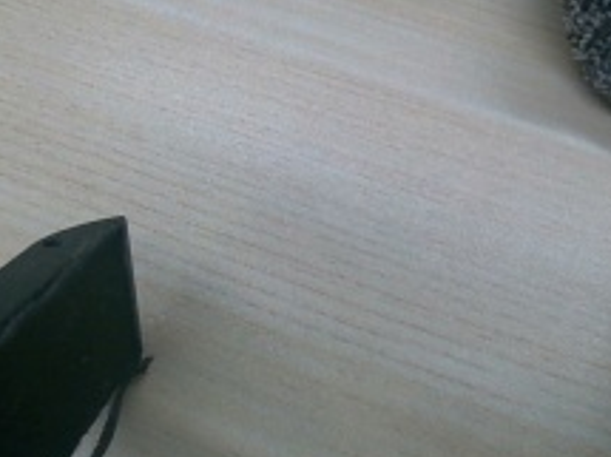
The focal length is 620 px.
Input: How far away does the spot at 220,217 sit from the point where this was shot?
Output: The camera is 11.0 cm from the spot at 220,217.
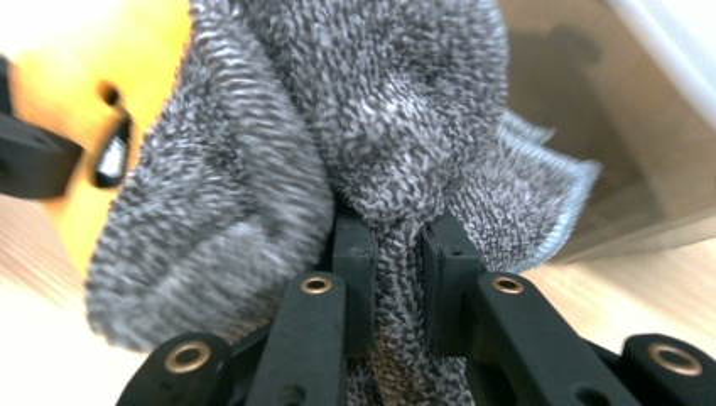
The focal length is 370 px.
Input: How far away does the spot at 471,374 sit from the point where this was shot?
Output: The camera is 7.3 cm from the spot at 471,374.
